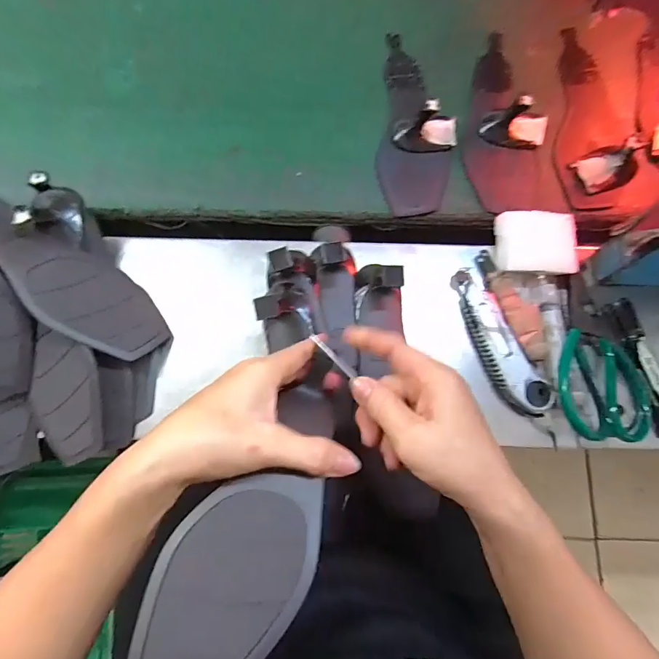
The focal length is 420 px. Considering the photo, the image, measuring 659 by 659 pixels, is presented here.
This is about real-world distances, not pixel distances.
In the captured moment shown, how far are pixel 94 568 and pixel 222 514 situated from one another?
0.245ft

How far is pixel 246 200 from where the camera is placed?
47.6cm

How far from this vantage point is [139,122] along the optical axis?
47.0cm

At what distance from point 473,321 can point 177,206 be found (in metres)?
0.334

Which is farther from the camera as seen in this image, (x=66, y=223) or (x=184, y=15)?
(x=184, y=15)

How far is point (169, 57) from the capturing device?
1.630ft

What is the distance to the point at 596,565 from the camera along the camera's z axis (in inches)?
41.79

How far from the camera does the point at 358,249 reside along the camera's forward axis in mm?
438

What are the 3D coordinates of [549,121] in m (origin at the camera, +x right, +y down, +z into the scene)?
(0.258, -0.243, 0.494)

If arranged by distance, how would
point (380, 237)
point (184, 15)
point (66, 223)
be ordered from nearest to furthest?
point (66, 223) → point (380, 237) → point (184, 15)

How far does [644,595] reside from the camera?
113.6 cm

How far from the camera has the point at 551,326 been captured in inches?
15.52

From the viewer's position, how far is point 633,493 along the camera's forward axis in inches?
49.25

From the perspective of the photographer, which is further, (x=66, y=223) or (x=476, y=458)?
(x=66, y=223)

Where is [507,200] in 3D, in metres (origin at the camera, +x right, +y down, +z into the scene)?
(0.193, -0.140, 0.459)

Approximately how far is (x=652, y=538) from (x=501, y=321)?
4.168ft

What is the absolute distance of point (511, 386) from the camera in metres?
0.383

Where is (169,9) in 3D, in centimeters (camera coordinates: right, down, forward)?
(-19.6, -39.3, 51.7)

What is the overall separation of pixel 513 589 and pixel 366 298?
9.98 inches

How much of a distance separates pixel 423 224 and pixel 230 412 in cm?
30.5

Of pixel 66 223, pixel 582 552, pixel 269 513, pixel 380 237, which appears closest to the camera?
pixel 269 513

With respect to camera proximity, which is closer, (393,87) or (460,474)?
(460,474)

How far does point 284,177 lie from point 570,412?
1.238 ft
